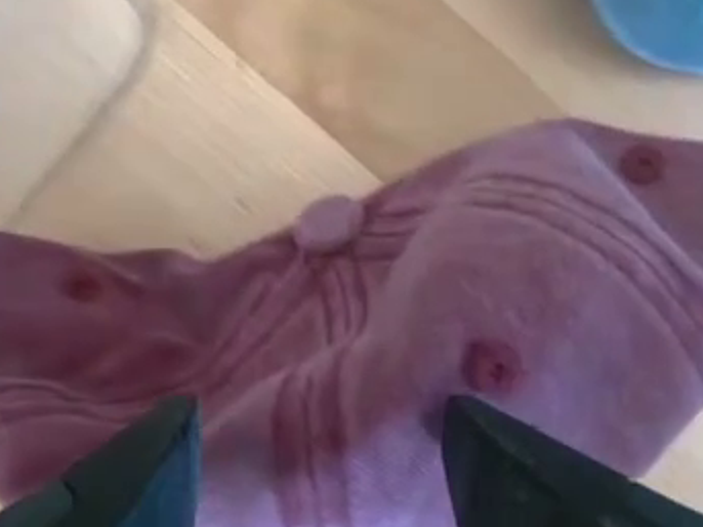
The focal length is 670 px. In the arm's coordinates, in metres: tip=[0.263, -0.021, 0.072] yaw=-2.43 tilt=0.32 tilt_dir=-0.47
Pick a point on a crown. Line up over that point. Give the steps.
Crown: pixel (318, 396)
Spot straight below the gripper: (333, 417)
Offset right in the picture ≈ -0.003 m
Offset up in the picture ≈ 0.003 m
Picture right, in the arm's axes = (cos(yaw), sin(yaw)) = (cos(-2.43), sin(-2.43)) = (-0.757, -0.653)
Picture up, in the arm's axes = (-sin(yaw), cos(yaw)) = (0.653, -0.757)
Move = offset right · picture right + offset up · picture up = -0.003 · (-0.757, -0.653) + 0.003 · (0.653, -0.757) = (0.004, 0.000) m
New position = tip + move = (0.263, -0.021) + (0.004, 0.000) = (0.267, -0.021) m
Length of the move = √(0.004² + 0.000²) = 0.004 m
Lined up to begin with (within 0.02 m)? 0.004 < 0.02, so yes
